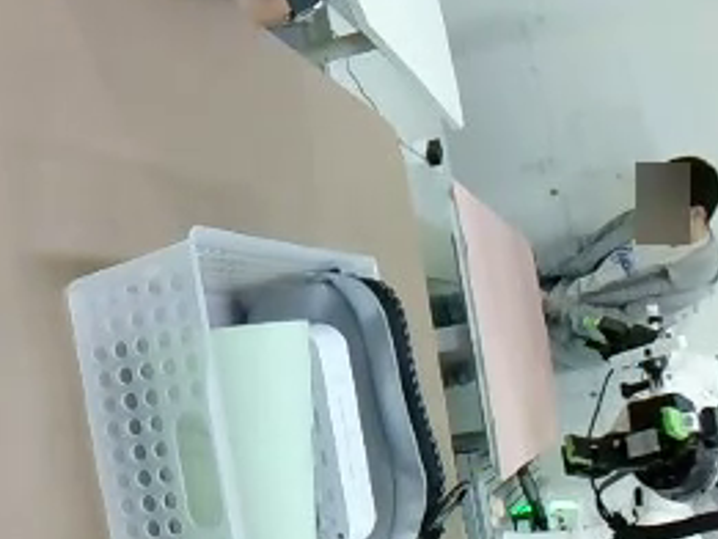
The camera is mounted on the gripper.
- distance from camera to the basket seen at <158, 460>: 443 mm
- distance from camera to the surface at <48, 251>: 455 mm
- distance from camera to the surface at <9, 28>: 459 mm
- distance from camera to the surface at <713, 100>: 3519 mm
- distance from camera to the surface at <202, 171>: 642 mm
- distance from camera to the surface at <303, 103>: 881 mm
